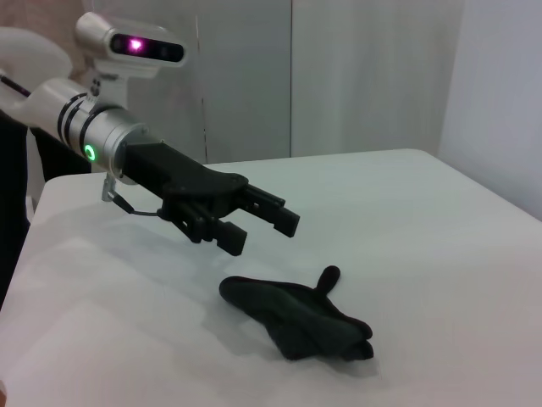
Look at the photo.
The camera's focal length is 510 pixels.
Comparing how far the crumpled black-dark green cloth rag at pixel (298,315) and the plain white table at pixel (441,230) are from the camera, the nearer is the crumpled black-dark green cloth rag.
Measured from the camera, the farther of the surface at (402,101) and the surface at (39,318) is the surface at (402,101).
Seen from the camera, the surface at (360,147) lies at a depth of 148.1 centimeters.
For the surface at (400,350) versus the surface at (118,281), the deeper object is the surface at (118,281).
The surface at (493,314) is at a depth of 46.4 centimeters.
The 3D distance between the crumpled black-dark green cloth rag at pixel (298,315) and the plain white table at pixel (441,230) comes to 27.5 centimeters.
